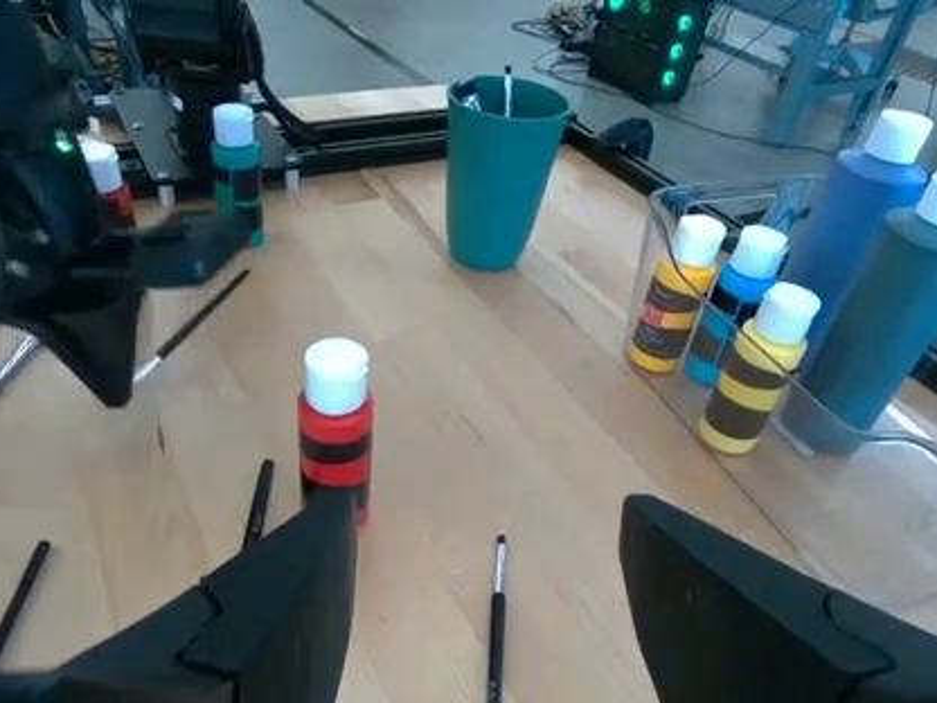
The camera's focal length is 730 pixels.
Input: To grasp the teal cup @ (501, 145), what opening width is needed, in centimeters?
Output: It measures about 7.2 centimeters.
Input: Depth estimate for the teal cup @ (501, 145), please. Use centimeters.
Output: Roughly 48.9 centimeters.
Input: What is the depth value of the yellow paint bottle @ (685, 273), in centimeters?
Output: I'd say 43.3 centimeters.
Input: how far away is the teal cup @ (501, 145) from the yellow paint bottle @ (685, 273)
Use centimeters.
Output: Roughly 15.2 centimeters.
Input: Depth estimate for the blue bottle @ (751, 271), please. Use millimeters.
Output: Close to 425 millimeters.
